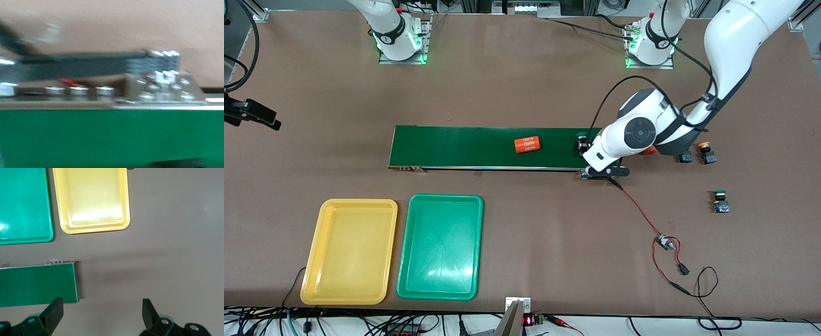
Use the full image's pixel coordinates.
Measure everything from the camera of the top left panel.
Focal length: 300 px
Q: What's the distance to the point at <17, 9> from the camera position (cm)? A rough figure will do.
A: 23cm
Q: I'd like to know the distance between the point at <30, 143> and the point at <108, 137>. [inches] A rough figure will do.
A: 2in
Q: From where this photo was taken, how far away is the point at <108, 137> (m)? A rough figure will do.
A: 0.18m
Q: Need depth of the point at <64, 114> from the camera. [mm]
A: 180mm
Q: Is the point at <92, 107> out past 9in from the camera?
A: No
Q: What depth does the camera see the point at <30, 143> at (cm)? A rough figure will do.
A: 19cm
